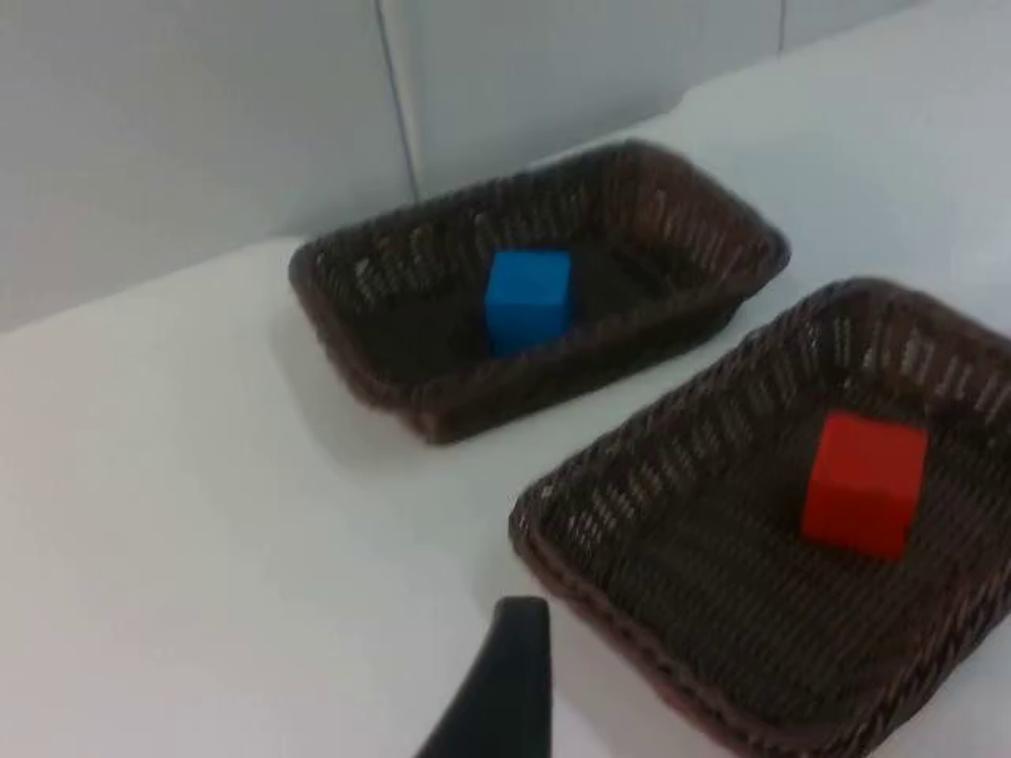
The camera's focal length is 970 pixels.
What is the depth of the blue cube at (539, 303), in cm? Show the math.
Actual size ~ 5.3 cm
Opposite edges: (485, 303), (571, 303)
Size in pixels = 571 - 485 = 86 px
Distance from the camera = focal length * actual size / size in pixels = 970 * 5.3 / 86 = 59.8 cm
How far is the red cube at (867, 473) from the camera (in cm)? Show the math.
Actual size ~ 6.6 cm
Opposite edges: (849, 548), (880, 422)
Size in pixels = sqrt((880 - 849)**2 + (548 - 422)**2) = 130 px
Distance from the camera = focal length * actual size / size in pixels = 970 * 6.6 / 130 = 49.2 cm
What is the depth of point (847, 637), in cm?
46.7
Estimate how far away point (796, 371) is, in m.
0.569
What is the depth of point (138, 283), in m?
0.754
